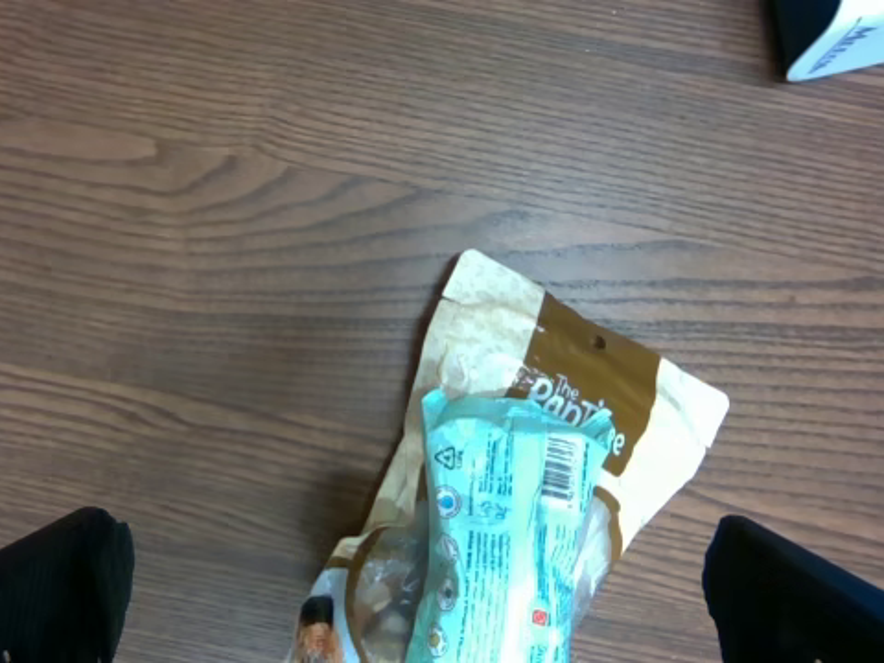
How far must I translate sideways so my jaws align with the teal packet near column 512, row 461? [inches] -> Roughly 1.7 inches right for the teal packet near column 512, row 461.
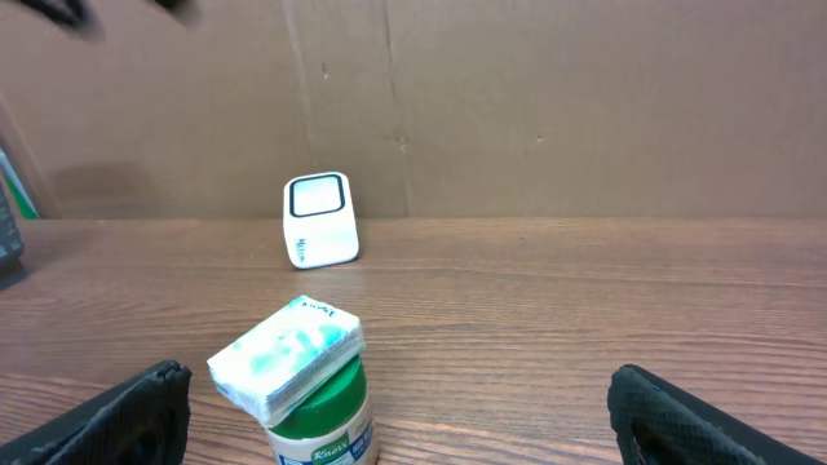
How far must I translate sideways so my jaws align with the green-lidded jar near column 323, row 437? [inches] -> Roughly 1.9 inches left for the green-lidded jar near column 323, row 437.
